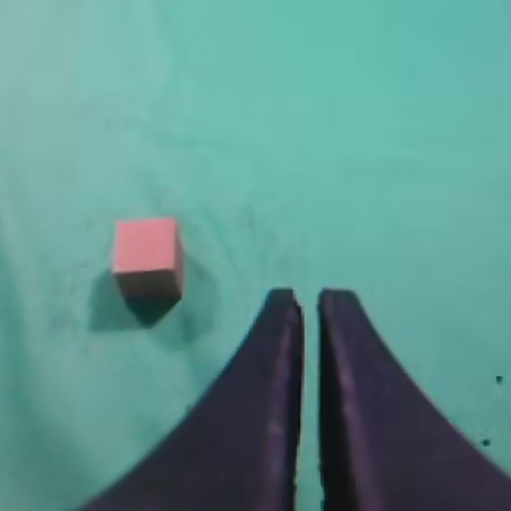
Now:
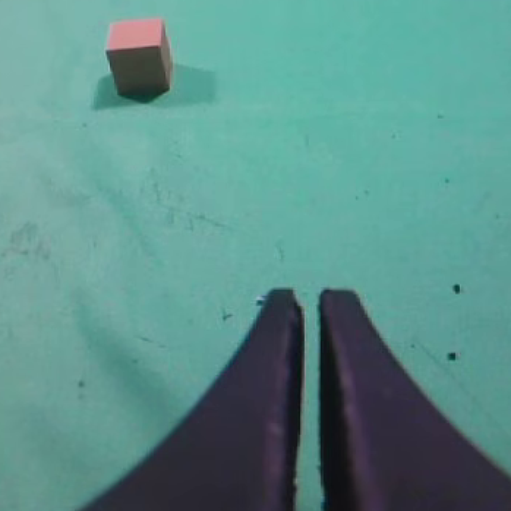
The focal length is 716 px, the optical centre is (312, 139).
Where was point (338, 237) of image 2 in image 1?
[402, 304]
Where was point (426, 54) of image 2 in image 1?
[502, 114]
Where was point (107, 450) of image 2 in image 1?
hidden
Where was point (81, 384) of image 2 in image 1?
[187, 407]
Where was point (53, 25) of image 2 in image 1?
[163, 18]
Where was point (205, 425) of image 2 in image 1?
on the gripper
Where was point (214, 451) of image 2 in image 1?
on the gripper
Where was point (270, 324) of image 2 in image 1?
on the gripper
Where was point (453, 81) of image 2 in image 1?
out of view
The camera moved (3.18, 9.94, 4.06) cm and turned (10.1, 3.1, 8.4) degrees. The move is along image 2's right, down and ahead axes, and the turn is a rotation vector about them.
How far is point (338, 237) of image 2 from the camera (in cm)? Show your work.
Same point in image 1: (402, 304)
Lens distortion: small
With the camera's turn undone = (402, 304) rotated by (-10.1, -3.1, -8.4) degrees = (401, 429)
Disparity in y = 429 − 237 = 192 px
Pixels from centre = 429 − 139 = 290 px
Depth = (focal length × move down − pixels from centre × move ahead) / disparity = (716 × 9.94 − 290 × 4.06) / 192 = (7117.04 − 1177.4) / 192 = 5939.64 / 192 = 30.9 cm
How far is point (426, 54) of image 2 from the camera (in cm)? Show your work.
Same point in image 1: (502, 114)
Lens distortion: small
With the camera's turn undone = (502, 114) rotated by (-10.1, -3.1, -8.4) degrees = (466, 215)
Disparity in y = 215 − 54 = 161 px
Pixels from centre = 215 − 139 = 76 px
Depth = (focal length × move down − pixels from centre × move ahead) / disparity = (716 × 9.94 − 76 × 4.06) / 161 = (7117.04 − 308.56) / 161 = 6808.48 / 161 = 42.3 cm
